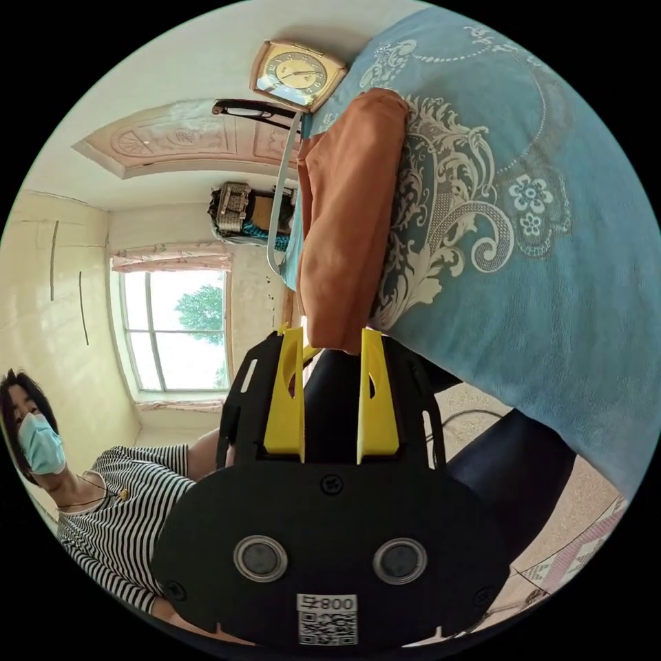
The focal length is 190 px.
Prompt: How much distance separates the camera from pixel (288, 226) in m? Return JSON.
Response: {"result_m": 2.33}

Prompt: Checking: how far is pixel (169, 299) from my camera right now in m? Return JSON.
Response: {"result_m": 2.87}

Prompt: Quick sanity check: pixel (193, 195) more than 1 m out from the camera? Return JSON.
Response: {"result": true}

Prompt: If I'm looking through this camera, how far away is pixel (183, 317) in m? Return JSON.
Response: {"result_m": 3.11}

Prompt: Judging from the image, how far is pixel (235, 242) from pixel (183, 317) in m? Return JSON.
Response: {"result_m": 1.97}

